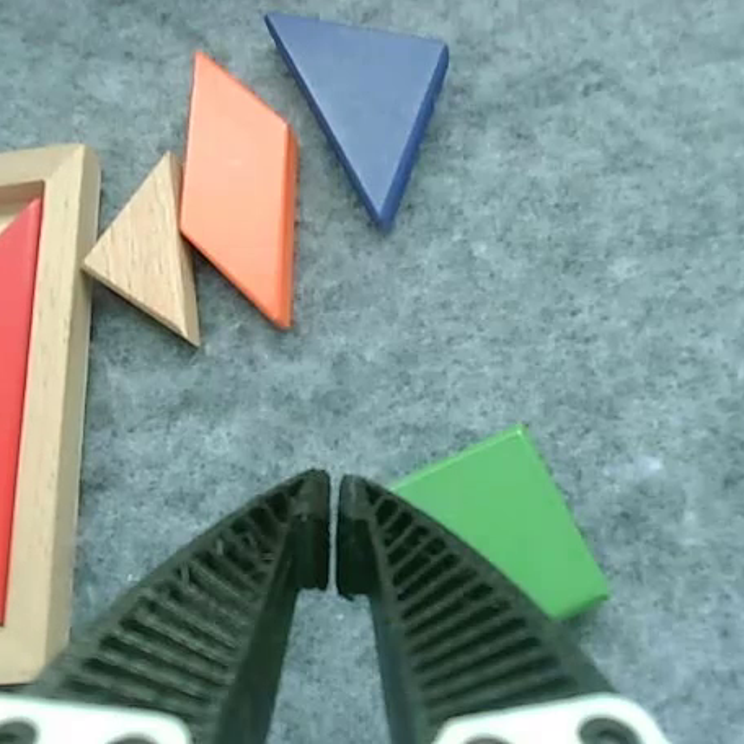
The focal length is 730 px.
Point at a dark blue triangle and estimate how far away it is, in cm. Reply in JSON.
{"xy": [371, 82], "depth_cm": 16.9}
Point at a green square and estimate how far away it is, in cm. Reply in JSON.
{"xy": [495, 495], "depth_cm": 13.8}
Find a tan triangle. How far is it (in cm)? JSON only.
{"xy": [142, 258], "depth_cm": 16.5}
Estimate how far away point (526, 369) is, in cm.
15.4
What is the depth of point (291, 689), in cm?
14.2
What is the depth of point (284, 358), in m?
0.16
